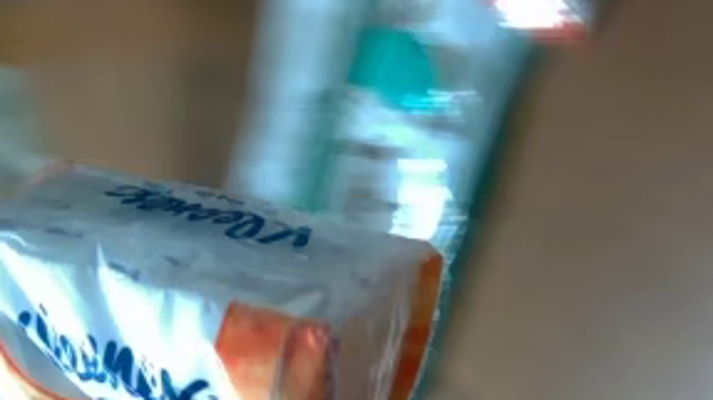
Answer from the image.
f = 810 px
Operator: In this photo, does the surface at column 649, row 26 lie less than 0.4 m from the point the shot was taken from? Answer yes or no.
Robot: Yes
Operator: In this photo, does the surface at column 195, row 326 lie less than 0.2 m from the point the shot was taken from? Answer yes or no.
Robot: Yes
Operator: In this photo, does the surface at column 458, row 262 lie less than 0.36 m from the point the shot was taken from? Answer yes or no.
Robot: Yes
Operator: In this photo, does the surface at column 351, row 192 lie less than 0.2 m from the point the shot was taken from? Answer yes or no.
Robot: No
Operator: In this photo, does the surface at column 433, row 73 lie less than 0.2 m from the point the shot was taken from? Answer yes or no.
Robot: No
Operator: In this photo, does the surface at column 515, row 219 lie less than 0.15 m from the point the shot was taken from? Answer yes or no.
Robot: No
